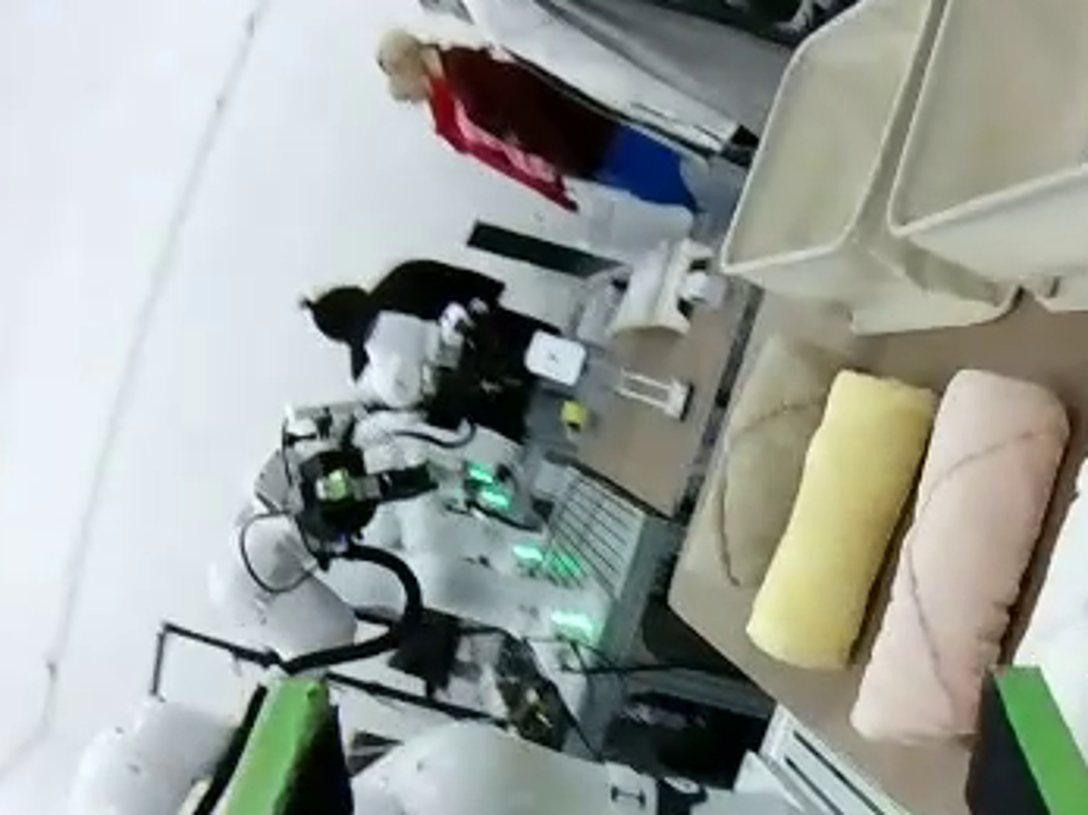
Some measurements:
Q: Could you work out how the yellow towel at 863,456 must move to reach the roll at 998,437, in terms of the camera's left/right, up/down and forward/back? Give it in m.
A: Right 0.049 m, up 0.019 m, back 0.167 m.
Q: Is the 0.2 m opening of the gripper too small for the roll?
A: No.
